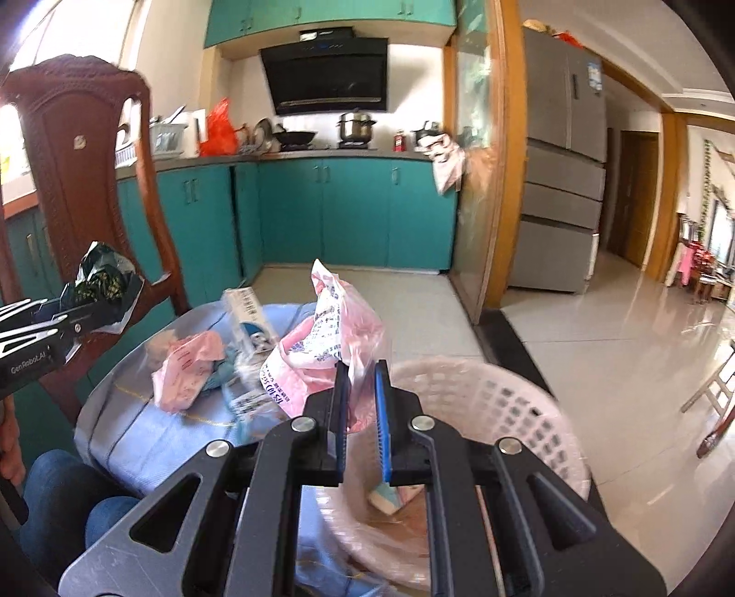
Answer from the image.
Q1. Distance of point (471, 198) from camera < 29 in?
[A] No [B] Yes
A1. A

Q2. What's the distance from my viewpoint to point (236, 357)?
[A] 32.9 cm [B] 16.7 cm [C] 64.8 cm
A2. A

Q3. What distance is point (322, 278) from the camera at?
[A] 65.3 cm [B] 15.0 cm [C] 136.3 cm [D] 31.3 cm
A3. B

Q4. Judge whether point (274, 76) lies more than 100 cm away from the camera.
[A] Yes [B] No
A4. A

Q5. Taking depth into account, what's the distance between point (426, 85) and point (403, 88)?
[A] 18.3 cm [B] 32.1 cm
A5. A

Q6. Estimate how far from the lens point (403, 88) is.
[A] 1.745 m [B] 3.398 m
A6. A

